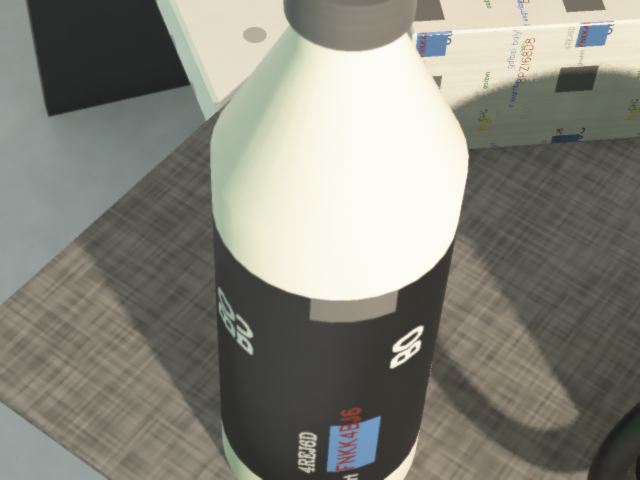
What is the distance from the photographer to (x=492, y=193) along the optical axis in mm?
512

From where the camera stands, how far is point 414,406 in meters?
0.40

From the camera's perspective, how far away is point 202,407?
1.466ft

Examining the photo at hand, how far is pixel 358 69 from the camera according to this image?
0.29 meters

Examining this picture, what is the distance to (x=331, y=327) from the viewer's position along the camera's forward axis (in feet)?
1.11

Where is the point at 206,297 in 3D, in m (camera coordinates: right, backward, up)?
(-0.041, -0.476, -0.021)

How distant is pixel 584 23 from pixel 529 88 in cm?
3.5

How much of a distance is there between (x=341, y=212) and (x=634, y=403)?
0.19 m

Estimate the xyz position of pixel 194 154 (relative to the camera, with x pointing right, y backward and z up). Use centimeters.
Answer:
(-4.9, -51.9, 3.4)

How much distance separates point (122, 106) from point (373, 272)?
1.08 meters

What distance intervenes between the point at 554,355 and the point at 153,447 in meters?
0.14

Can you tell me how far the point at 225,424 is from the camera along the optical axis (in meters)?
0.42

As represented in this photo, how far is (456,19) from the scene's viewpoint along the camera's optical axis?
47.8cm

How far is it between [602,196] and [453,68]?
0.08 meters

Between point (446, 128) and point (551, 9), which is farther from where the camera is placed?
point (551, 9)

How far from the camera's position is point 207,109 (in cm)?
56.0

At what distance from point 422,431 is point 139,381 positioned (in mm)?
98

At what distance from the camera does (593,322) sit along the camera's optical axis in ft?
1.56

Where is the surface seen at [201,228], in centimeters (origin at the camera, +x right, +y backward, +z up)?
(-4.5, -49.6, 0.4)
